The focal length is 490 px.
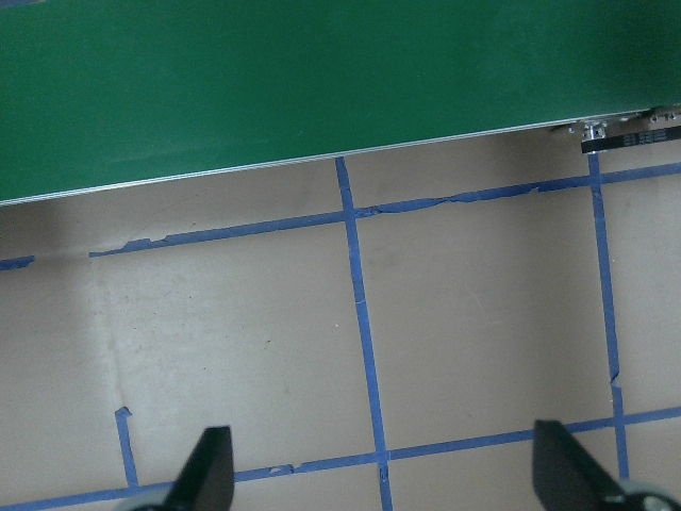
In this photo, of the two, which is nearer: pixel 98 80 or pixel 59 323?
pixel 98 80

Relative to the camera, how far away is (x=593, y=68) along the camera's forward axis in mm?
395

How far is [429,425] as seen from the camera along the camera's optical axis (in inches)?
19.10

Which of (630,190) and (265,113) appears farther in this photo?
(630,190)

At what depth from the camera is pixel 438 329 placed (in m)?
0.479

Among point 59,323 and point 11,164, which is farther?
point 59,323

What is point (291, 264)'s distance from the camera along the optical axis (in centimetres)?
47.1

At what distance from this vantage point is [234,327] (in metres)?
0.474

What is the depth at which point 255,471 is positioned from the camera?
485mm

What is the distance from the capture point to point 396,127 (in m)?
0.393

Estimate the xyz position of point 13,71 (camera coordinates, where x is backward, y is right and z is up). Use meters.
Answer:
(-0.383, -0.260, 0.143)

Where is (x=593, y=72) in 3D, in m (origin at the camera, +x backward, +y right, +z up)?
(-0.395, 0.200, 0.146)

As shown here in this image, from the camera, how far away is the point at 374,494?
0.489 metres

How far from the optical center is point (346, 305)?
475 mm

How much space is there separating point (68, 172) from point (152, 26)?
13.3 cm

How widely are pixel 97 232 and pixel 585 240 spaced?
1.533 feet

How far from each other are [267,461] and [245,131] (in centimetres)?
31.5

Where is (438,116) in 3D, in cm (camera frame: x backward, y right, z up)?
(-39.4, 7.5, 11.1)

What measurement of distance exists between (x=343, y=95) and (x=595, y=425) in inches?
15.77

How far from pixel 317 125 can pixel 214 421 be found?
29.9 cm

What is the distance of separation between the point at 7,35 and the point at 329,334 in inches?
14.33
